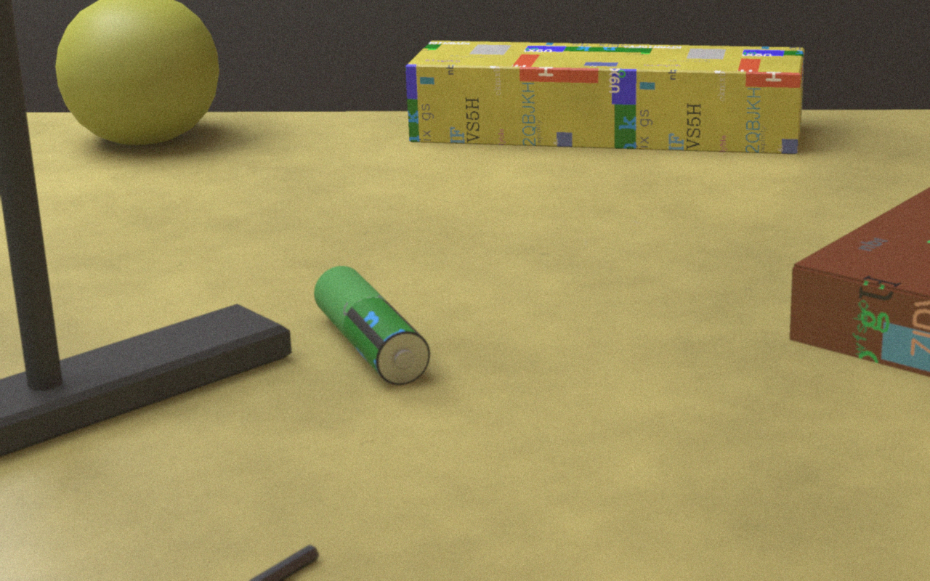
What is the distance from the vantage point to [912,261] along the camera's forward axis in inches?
21.26

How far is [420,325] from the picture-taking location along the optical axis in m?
0.572

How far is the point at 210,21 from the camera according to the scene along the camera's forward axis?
1.012m

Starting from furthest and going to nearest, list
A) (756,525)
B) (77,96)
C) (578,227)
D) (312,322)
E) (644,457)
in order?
(77,96) → (578,227) → (312,322) → (644,457) → (756,525)

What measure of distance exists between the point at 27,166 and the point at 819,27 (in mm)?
606

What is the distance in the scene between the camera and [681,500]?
45.3cm

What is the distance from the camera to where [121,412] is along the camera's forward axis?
513 mm

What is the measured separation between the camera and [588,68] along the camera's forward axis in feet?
2.446

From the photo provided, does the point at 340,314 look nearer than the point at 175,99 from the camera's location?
Yes

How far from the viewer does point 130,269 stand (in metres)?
0.633

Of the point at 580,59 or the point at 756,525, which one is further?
the point at 580,59

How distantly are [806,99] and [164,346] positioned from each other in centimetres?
56.1

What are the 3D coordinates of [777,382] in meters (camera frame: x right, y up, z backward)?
(0.097, -0.029, -0.520)

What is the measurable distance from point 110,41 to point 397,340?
293 millimetres

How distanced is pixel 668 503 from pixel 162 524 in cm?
13.6

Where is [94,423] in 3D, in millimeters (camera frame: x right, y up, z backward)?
(-112, -40, -508)

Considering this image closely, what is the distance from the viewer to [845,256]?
546mm

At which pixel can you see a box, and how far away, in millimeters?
(607, 96), 748 millimeters
